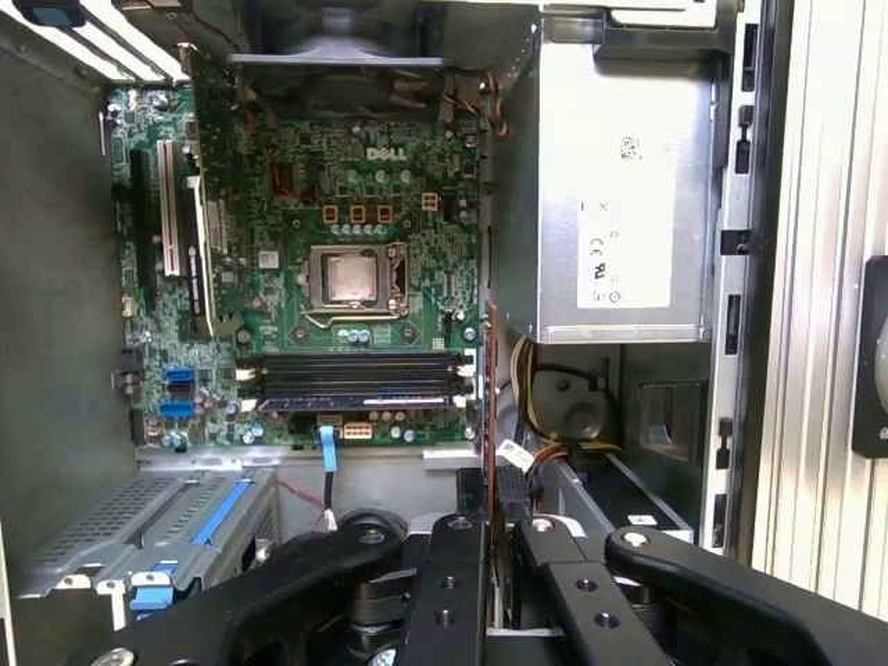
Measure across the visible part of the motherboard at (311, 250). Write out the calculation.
Physical size ≈ 24.4 cm
Edge pixels: (120, 255), (480, 247)
Apparent size = √((480 − 120)² + (255 − 247)²) = 360 px
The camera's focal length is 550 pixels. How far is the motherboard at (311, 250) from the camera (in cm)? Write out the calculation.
Distance = focal length × physical size ÷ apparent size = 550 × 24.4 ÷ 360 = 37.3 cm
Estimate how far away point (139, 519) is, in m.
0.32
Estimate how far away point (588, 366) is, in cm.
40.7
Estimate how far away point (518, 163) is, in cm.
28.7
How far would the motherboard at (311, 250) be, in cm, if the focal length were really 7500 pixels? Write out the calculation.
Distance = focal length × physical size ÷ apparent size = 7500 × 24.4 ÷ 360 = 508.3 cm
